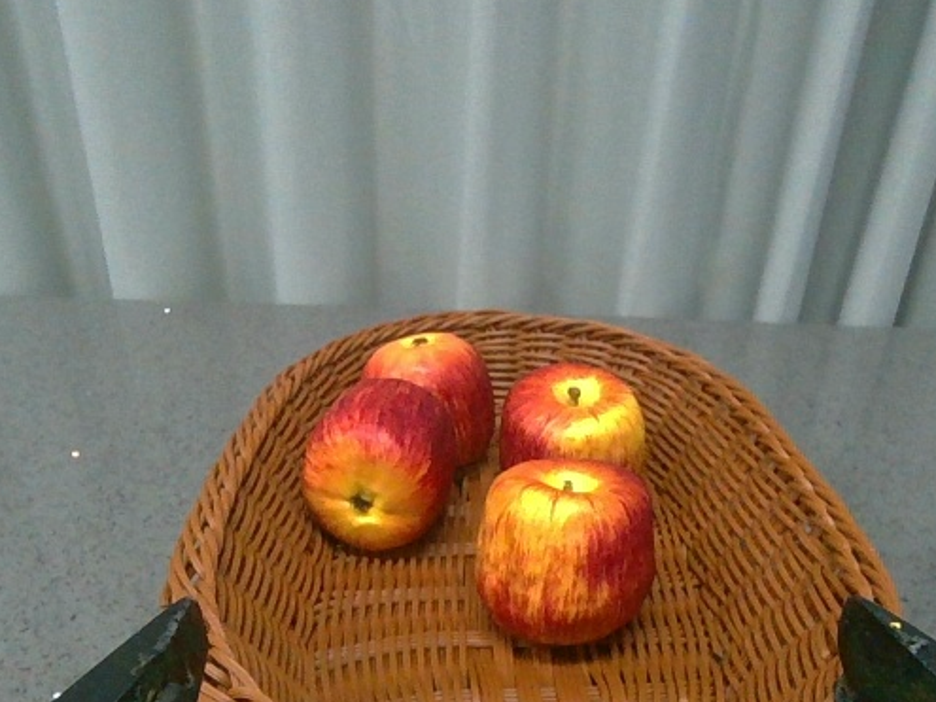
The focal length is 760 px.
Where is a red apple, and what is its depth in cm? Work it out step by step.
Location: (570, 411)
Edge pixels: (503, 414), (642, 421)
Size in pixels = sqrt((642 - 503)^2 + (421 - 414)^2) = 139 px
Real size ≈ 6.4 cm
Depth = focal length * real size / size in pixels = 760 * 6.4 / 139 = 35.0 cm
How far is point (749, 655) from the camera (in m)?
0.271
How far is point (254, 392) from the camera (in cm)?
51.1
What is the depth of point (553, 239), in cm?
66.0
